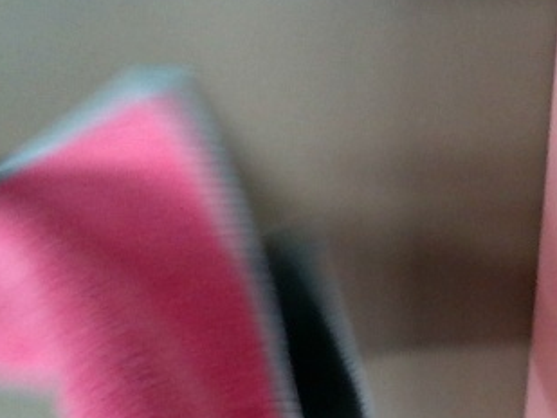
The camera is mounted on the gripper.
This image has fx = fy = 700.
(1) Camera distance of the cloth at (150, 350) in m? Round it. Return JSON.
Solution: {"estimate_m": 0.23}
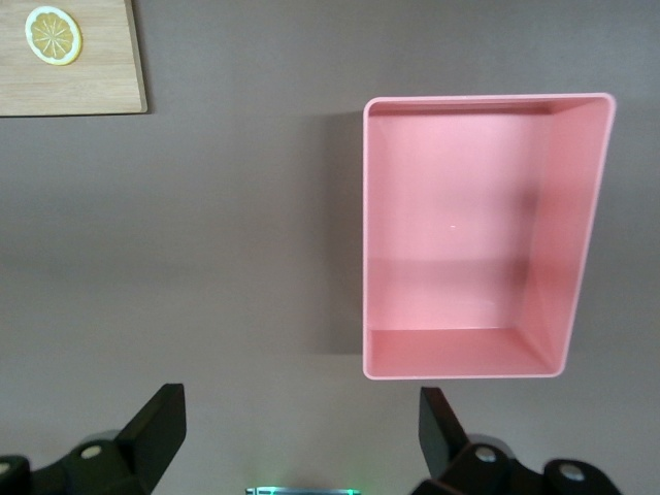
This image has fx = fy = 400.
(2) Camera distance of the empty bin at (453, 227) in m? Round it. Return JSON.
Solution: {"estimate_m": 0.52}
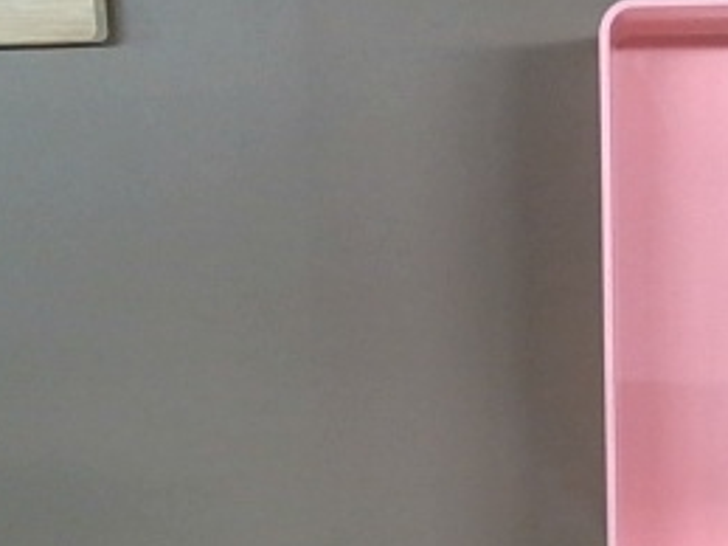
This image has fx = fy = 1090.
(3) Camera distance of the spot at pixel (535, 457) in m? Round it. Return JSON.
Solution: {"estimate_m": 0.61}
